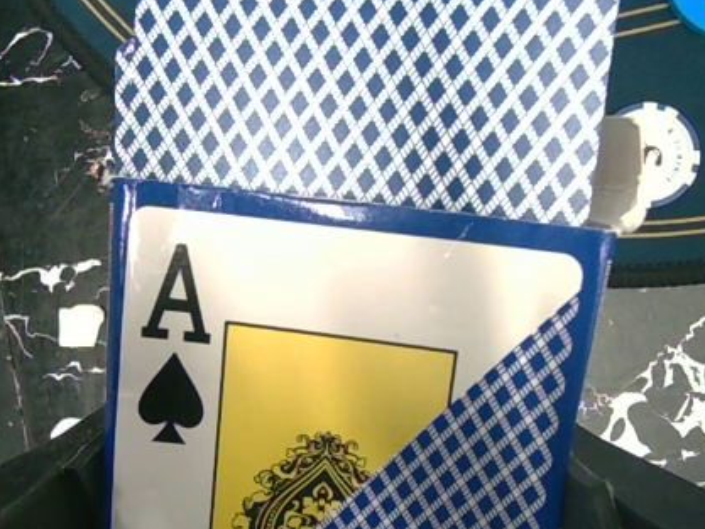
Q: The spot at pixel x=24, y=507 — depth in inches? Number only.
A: 3.2
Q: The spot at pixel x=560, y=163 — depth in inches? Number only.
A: 3.6
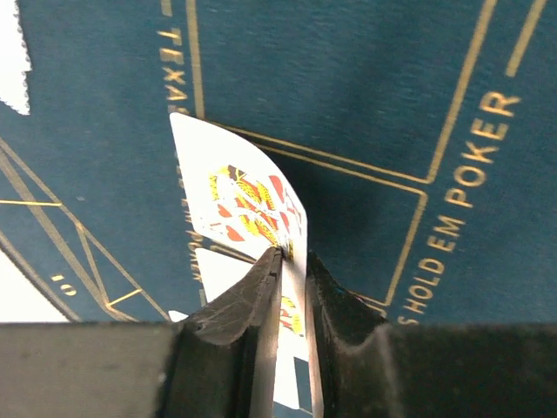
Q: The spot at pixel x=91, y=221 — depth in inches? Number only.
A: 9.1
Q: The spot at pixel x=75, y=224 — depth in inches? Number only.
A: 9.5
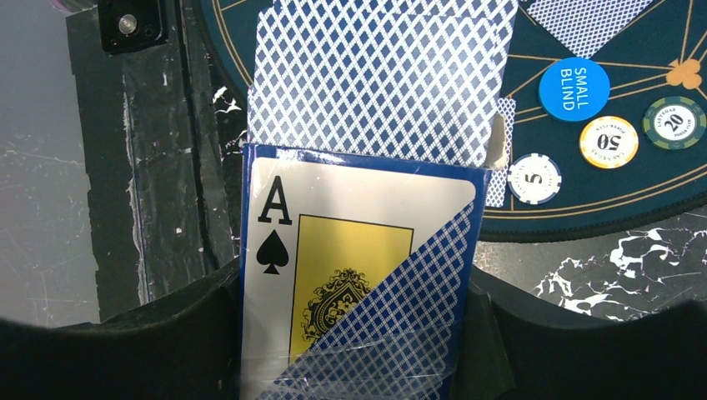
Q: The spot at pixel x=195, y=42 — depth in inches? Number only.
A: 13.9
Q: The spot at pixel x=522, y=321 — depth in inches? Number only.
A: 2.6
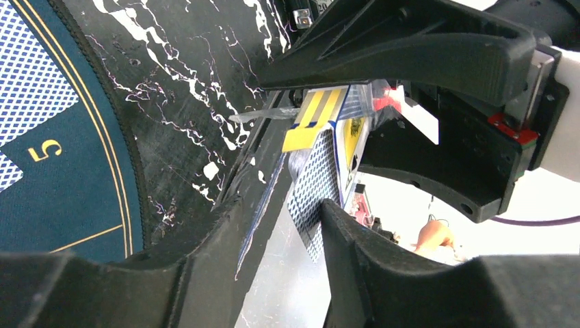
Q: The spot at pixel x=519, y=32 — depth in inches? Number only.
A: 3.5
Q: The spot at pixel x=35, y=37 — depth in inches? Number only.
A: 6.7
